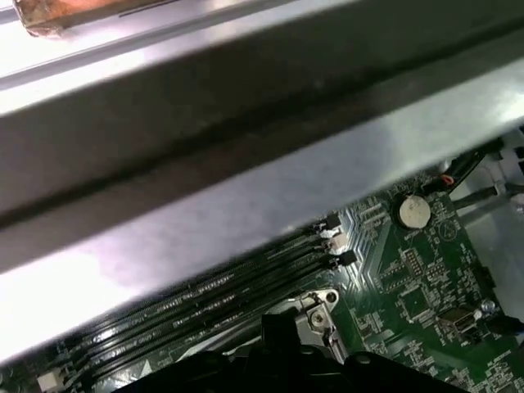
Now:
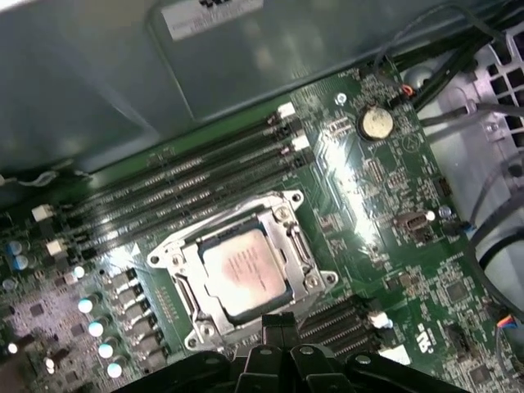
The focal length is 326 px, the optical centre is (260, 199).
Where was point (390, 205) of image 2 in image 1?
[431, 301]
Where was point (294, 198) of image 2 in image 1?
[328, 298]
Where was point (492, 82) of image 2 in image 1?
[520, 163]
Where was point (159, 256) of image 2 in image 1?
hidden
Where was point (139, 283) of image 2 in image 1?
out of view
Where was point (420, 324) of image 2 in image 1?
out of view
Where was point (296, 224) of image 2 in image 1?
[334, 330]
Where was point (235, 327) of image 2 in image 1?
out of view
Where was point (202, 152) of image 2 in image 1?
hidden
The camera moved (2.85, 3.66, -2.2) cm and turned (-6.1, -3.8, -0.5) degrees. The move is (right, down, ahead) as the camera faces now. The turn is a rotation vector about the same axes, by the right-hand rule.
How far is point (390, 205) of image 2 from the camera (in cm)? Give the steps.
In image 1: (431, 301)
Lens distortion: small
With the camera's turn undone = (431, 301) rotated by (6.1, 3.8, 0.5) degrees = (454, 269)
Disparity in x = 454 - 390 = 64 px
Pixels from centre = 454 - 260 = 194 px
Depth = (focal length · move right - pixels from centre · move ahead) / disparity = (326 · 2.85 - 194 · (-2.2)) / 64 = (929.1 - (-426.8)) / 64 = 1355.9 / 64 = 21.2 cm
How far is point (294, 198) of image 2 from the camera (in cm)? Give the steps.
In image 1: (328, 298)
Lens distortion: small
With the camera's turn undone = (328, 298) rotated by (6.1, 3.8, 0.5) degrees = (348, 263)
Disparity in y = 263 - 198 = 65 px
Pixels from centre = 263 - 199 = 64 px
Depth = (focal length · move down - pixels from centre · move ahead) / disparity = (326 · 3.66 - 64 · (-2.2)) / 65 = (1193.16 - (-140.8)) / 65 = 1333.96 / 65 = 20.5 cm
